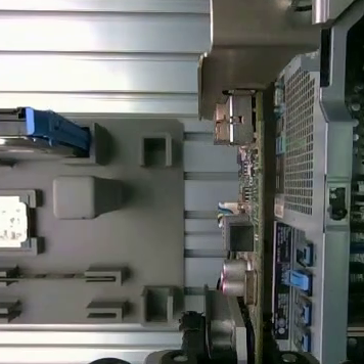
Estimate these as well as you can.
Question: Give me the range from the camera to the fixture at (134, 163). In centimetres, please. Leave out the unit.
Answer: 41.0

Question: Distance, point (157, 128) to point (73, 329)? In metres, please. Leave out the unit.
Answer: 0.226

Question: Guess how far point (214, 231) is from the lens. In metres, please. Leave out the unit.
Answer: 0.411

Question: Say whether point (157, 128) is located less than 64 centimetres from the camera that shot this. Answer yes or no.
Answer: yes

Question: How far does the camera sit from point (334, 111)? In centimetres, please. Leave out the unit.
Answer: 24.8

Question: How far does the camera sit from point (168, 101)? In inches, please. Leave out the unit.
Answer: 16.3

